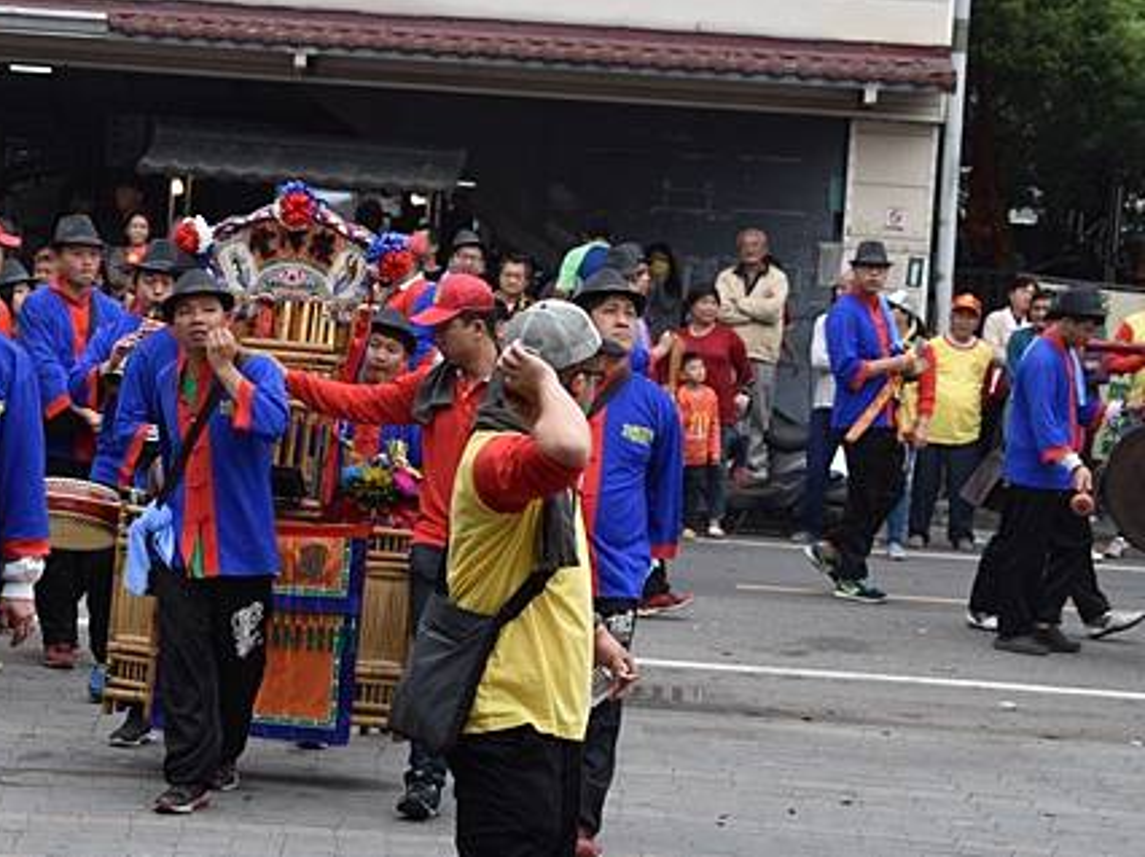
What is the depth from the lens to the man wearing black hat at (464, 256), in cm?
1657.8
